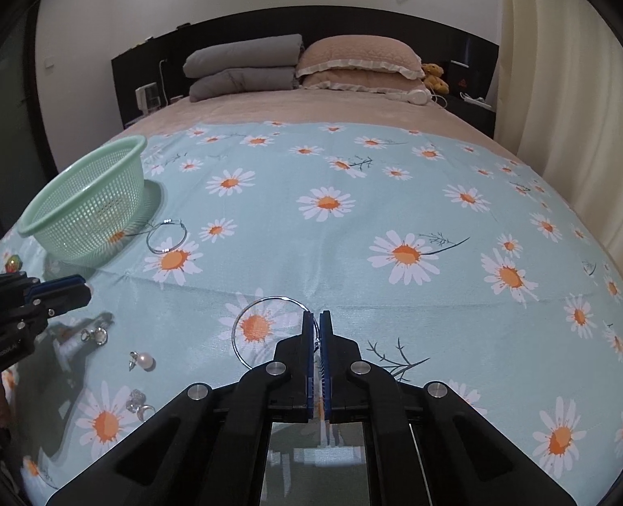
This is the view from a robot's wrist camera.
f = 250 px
nearer of point (255, 48) and point (422, 316) ... Point (422, 316)
the bed at pixel (312, 120) depth (from camera) ... 523 millimetres
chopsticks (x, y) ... No chopsticks in view
